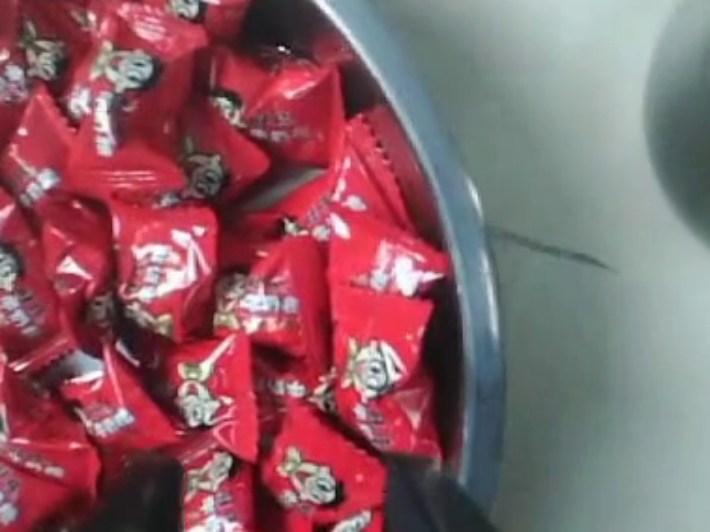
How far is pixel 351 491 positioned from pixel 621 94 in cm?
10.6

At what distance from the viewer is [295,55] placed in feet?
0.700

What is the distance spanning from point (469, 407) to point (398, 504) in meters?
0.077

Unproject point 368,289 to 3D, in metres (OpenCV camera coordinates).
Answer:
(0.003, 0.005, 0.195)

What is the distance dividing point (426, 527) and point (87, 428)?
0.143m

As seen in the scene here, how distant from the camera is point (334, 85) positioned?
0.663 feet

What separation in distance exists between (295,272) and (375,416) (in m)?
0.038

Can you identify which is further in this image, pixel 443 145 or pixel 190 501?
pixel 190 501

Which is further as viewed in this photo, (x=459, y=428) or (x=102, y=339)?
(x=102, y=339)

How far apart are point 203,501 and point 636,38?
0.471ft

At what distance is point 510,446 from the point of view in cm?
21.9

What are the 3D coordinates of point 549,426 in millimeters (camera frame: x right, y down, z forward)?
(45, 37, 217)

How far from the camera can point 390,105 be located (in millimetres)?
183

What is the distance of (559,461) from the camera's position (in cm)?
21.7

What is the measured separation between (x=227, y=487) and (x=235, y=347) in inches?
1.37

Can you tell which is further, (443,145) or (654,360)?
(654,360)

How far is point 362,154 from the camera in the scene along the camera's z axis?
20.7 centimetres

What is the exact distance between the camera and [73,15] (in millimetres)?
210

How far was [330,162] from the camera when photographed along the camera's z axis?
0.213 metres

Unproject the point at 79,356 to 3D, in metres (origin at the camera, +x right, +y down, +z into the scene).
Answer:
(-0.072, 0.024, 0.236)

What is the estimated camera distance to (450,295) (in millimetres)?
184
